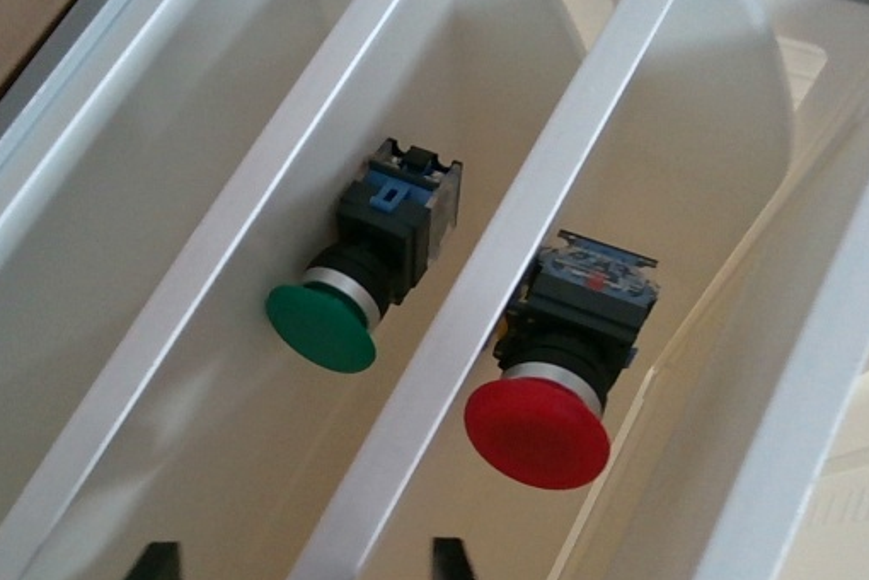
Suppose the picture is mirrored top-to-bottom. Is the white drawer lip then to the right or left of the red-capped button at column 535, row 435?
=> Left.
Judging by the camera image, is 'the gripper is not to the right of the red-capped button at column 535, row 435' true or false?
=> True.
